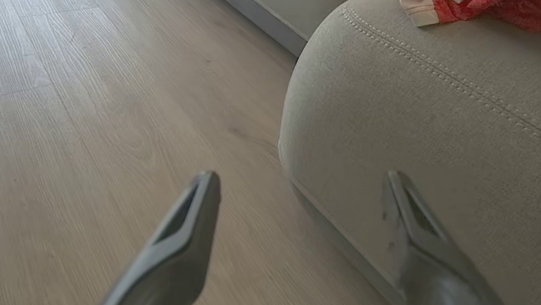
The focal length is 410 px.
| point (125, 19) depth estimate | 104 cm. |
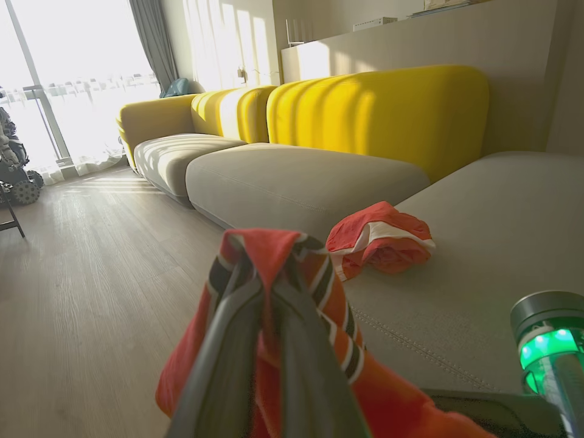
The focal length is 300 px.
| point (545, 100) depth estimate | 114 cm. |
